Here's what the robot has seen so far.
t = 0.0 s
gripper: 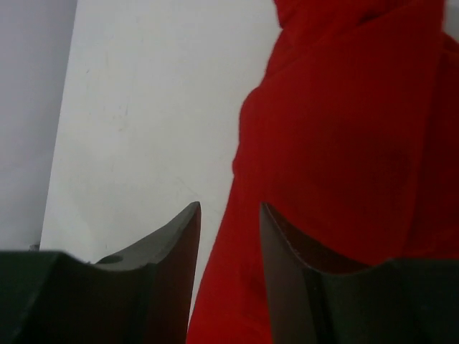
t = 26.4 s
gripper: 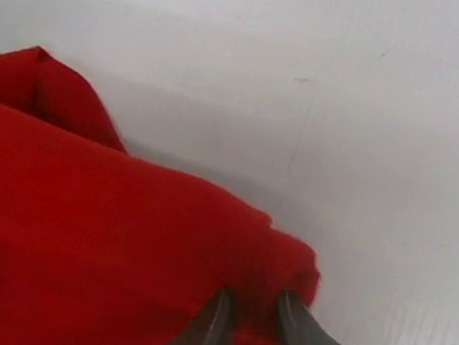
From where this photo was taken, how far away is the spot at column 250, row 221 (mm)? Looks like 147 mm.
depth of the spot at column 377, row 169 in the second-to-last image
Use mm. I'd estimate 146 mm.
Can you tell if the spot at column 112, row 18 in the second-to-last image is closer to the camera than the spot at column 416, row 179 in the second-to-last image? no
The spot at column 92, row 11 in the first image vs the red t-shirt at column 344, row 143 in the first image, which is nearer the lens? The red t-shirt at column 344, row 143 in the first image, by the look of it.
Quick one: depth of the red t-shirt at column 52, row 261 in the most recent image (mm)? It's about 166 mm away.
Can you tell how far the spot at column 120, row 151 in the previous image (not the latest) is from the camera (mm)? 380 mm or so.
